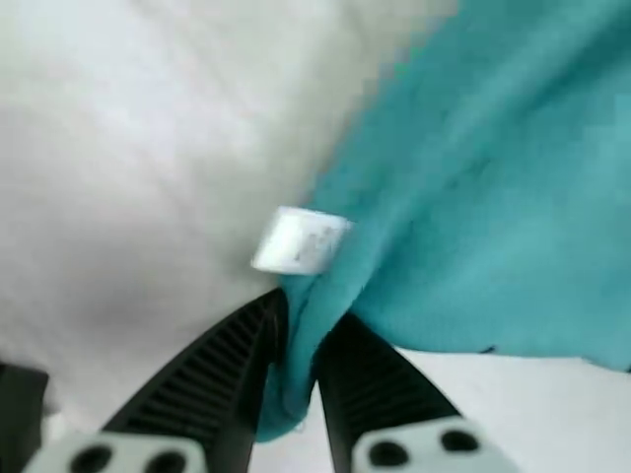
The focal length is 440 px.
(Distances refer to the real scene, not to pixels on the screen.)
Please compute the straight-line distance between the spot at (292, 375) and the spot at (587, 458). 109 mm
Which is the far one, the spot at (386, 368) or the spot at (587, 458)? The spot at (587, 458)
Could you figure out which of the spot at (83, 387) and the spot at (102, 163) is farther away? The spot at (83, 387)
Between the spot at (83, 387) and the spot at (386, 368), what's the distance? 91 mm
i need the depth for the spot at (408, 457) 72 mm
How far into the scene is the spot at (292, 375), counting from the camera? 119 mm
